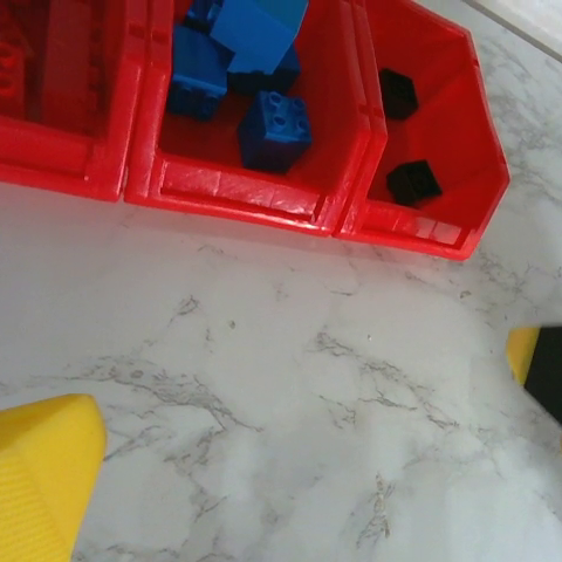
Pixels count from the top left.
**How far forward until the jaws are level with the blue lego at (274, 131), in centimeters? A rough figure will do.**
21 cm.

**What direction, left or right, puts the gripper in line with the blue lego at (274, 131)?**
Left.

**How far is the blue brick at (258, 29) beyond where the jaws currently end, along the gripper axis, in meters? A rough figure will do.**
0.20 m.

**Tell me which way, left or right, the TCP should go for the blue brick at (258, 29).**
Left.

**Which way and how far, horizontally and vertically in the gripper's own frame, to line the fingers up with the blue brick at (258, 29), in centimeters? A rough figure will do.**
Left by 4 cm, up by 7 cm.

